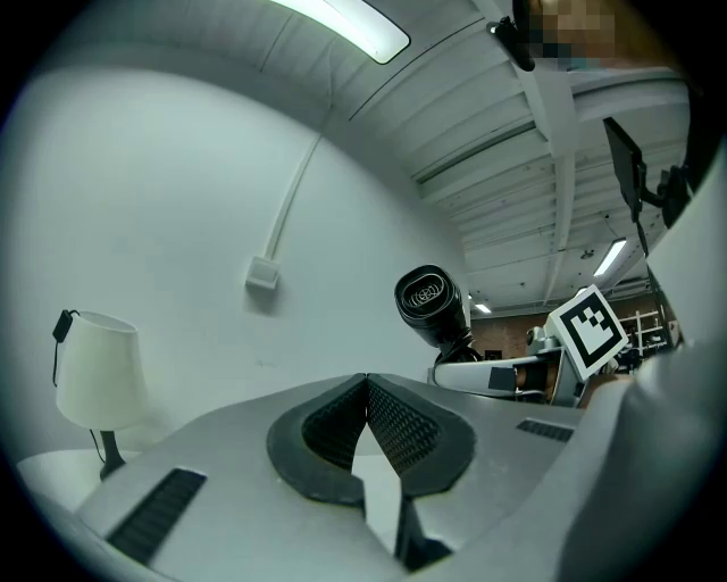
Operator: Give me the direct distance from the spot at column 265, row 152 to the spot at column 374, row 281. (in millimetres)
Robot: About 745 millimetres
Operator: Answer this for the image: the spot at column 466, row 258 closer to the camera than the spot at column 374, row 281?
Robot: No
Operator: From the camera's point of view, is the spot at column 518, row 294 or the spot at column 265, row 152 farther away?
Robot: The spot at column 518, row 294
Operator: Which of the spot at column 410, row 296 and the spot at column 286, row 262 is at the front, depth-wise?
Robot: The spot at column 410, row 296
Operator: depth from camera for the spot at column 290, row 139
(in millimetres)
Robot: About 610 millimetres
